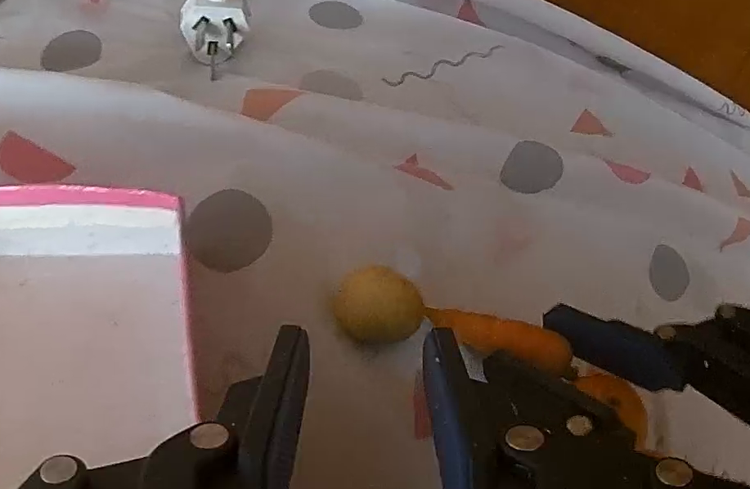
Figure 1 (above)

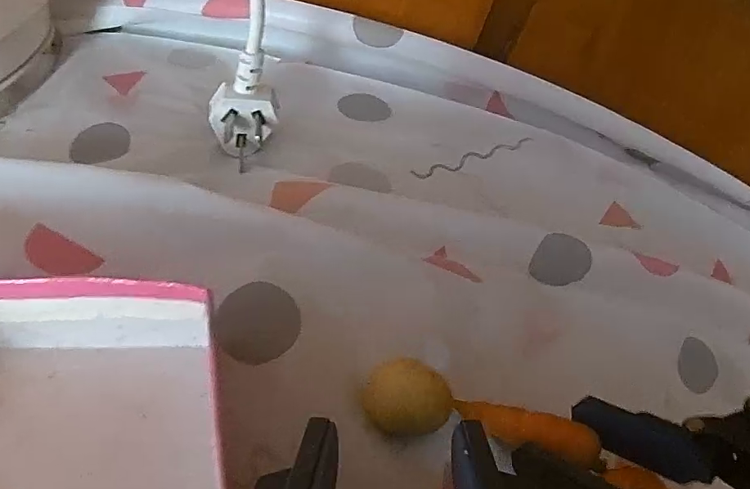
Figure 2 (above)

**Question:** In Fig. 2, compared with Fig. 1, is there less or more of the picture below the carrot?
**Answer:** less

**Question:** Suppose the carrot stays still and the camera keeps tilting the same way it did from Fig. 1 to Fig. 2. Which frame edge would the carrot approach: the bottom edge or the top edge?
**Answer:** the bottom edge

